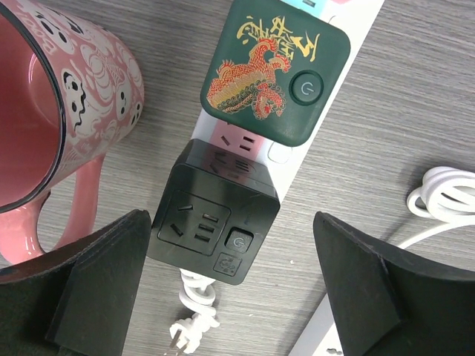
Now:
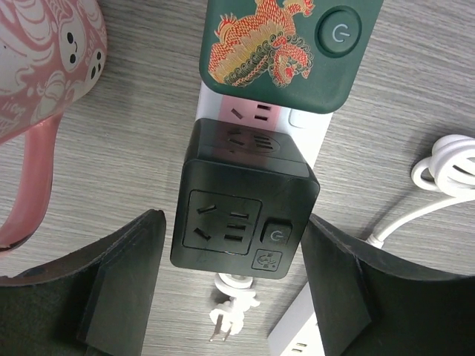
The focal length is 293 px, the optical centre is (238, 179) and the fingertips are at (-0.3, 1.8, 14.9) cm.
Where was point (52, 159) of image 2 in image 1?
[97, 190]
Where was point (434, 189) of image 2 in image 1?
[429, 216]
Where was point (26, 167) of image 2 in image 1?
[77, 198]
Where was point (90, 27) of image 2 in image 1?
[134, 86]
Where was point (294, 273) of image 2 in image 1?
[302, 299]
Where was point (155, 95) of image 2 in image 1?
[180, 136]
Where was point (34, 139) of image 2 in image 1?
[85, 173]
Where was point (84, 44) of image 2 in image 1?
[130, 99]
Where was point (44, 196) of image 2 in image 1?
[89, 223]
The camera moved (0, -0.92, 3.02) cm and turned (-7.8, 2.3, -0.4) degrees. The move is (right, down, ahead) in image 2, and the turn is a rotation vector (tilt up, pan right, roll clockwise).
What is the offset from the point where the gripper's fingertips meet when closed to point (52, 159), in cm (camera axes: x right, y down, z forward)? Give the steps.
Match in image 1: (97, 190)
Lens distortion: small
Corrected for the turn = (97, 190) rotated by (7.8, -2.3, 0.4) degrees = (82, 149)
Disparity in x = 82 - 52 = 30 px
Pixels from centre = 82 - 238 = -156 px
Depth = (focal length × move right - pixels from centre × move ahead) / disparity = (293 × 0 - (-156) × 3.02) / 30 = (0 - (-471.12)) / 30 = 471.12 / 30 = 15.7 cm
Right of the camera = (x - centre x) × depth / focal length = (52 - 238) × 15.7 / 293 = -10.0 cm
Down from the camera = (y - centre y) × depth / focal length = (159 - 179) × 15.7 / 293 = -1.1 cm
From the fingertips = (right, down, depth) - fingertips = (-10.0, -1.1, 15.7) - (-0.3, 1.8, 14.9) = (-9.7, -2.9, 0.8) cm
Would closing now pinch that exact spot? no
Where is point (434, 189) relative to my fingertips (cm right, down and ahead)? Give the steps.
Match in image 1: (429, 216)
Lens distortion: small
Corrected for the turn = (429, 216) rotated by (7.8, -2.3, 0.4) degrees = (411, 177)
Disparity in x = 411 - 434 = -23 px
Pixels from centre = 411 - 238 = 173 px
Depth = (focal length × move right - pixels from centre × move ahead) / disparity = (293 × 0 - 173 × 3.02) / (-23) = (0 - 522.46) / (-23) = -522.46 / (-23) = 22.7 cm
Right of the camera ≈ 15.4 cm
Down from the camera ≈ 0.8 cm
From the fingertips = (right, down, depth) - fingertips = (15.4, 0.8, 22.7) - (-0.3, 1.8, 14.9) = (15.7, -1.0, 7.8) cm
Would closing now pinch that exact spot? no
